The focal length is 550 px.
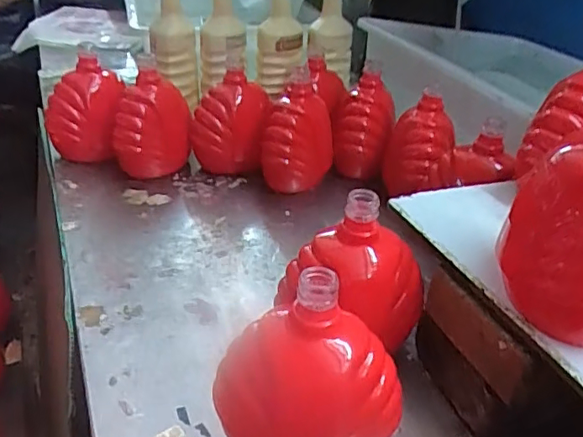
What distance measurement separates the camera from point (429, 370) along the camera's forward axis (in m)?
0.517

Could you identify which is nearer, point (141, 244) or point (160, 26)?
point (141, 244)

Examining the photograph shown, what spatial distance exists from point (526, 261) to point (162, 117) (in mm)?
546

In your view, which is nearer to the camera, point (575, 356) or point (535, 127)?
point (575, 356)

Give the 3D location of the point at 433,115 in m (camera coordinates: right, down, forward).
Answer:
(0.184, -0.133, 0.713)

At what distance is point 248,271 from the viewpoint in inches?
25.74

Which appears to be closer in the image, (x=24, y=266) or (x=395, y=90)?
(x=395, y=90)

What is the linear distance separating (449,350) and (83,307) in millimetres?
372

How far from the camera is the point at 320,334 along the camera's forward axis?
370mm

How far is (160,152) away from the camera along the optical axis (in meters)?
0.807

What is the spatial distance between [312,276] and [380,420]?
116mm

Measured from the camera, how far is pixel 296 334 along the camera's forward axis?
377 mm

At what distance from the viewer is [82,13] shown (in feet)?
3.844

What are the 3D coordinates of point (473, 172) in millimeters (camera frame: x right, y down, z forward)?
(217, -55, 658)

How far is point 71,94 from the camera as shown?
30.29 inches

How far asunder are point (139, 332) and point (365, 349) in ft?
0.887

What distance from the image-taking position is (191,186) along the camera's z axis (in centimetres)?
82.2

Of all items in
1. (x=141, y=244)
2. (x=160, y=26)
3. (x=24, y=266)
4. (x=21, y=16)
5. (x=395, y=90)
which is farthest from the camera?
(x=24, y=266)

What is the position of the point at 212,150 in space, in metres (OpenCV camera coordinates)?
(-0.124, -0.105, 0.861)

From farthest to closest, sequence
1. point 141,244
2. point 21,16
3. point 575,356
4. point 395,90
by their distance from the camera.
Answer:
point 21,16, point 395,90, point 141,244, point 575,356

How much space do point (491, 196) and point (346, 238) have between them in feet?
0.627

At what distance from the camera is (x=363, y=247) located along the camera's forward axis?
0.474 metres

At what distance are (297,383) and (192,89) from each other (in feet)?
2.046
